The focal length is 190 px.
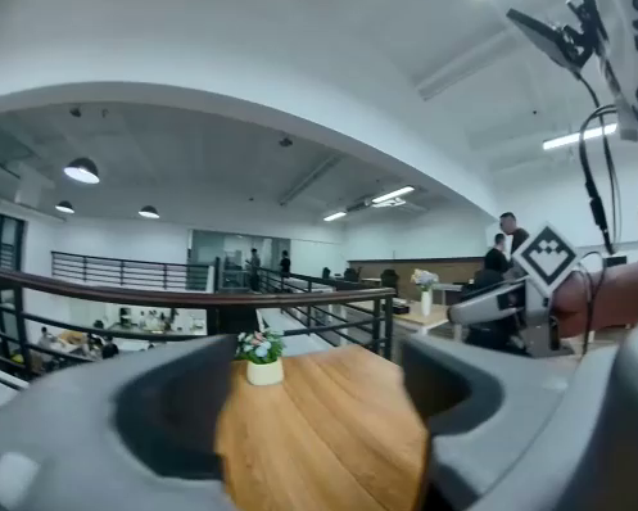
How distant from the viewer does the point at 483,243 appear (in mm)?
3625

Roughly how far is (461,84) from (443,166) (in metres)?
1.23

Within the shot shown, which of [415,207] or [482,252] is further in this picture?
[415,207]

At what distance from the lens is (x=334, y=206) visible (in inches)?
272.94

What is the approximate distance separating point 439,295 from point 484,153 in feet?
11.31

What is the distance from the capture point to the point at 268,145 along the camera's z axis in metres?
3.64

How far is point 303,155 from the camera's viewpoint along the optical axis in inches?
158.45

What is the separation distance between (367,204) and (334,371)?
4801mm

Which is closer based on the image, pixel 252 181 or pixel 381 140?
pixel 381 140

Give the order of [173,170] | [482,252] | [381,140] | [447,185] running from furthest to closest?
1. [173,170]
2. [482,252]
3. [447,185]
4. [381,140]

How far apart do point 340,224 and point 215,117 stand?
553.2cm

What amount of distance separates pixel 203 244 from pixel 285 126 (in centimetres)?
604.6

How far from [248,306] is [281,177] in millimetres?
4827

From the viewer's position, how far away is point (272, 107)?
3.426 ft

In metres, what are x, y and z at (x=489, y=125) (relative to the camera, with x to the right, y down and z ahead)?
(2.829, -2.121, 2.155)

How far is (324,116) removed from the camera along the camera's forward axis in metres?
1.23

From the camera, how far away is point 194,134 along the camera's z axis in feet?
10.04

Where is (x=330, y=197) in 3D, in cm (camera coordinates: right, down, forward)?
(38.0, -194.7, 625.5)

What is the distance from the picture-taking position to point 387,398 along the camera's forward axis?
1.773ft

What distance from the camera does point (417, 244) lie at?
17.009ft

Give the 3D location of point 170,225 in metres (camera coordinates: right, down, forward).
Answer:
(-4.851, -0.922, 5.401)

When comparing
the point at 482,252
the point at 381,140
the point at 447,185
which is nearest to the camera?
the point at 381,140

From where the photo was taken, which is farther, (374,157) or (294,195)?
(294,195)
